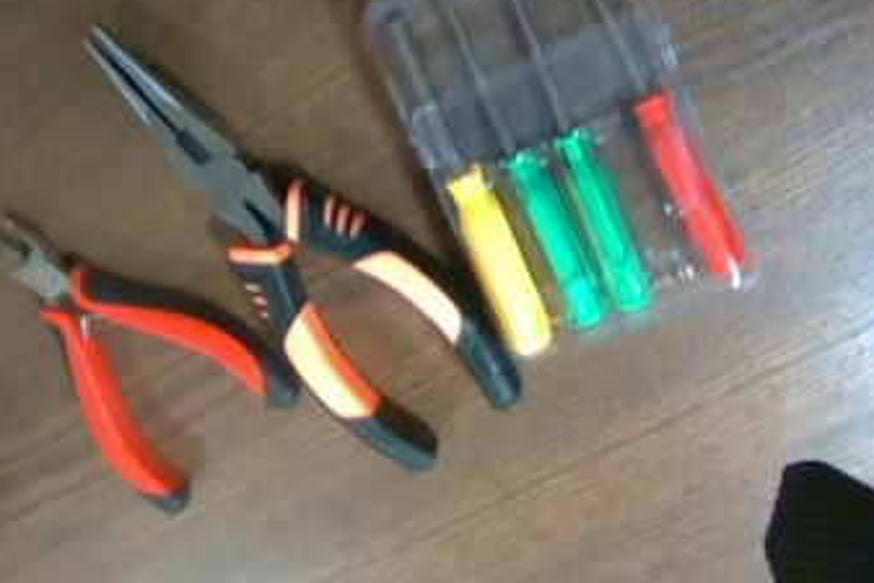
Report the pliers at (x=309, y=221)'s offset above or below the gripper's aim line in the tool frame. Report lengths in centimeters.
3.8 cm down.
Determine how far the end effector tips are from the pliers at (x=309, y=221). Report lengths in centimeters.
Around 15.5 cm.
